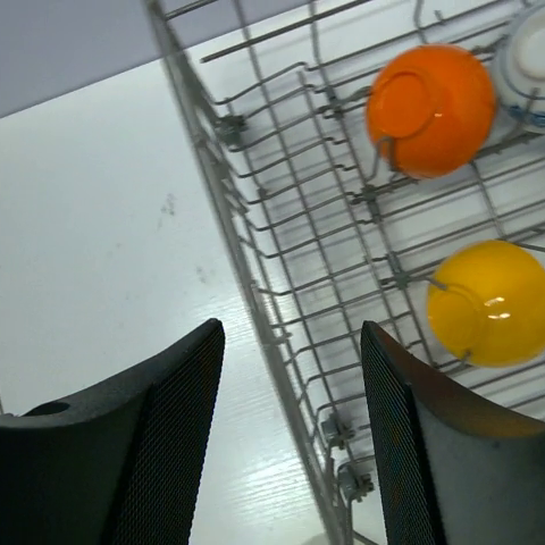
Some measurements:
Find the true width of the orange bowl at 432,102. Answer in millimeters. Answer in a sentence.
The span of the orange bowl at 432,102 from edge to edge is 107 mm.
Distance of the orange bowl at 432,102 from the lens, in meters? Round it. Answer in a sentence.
The orange bowl at 432,102 appears at a camera distance of 0.35 m.
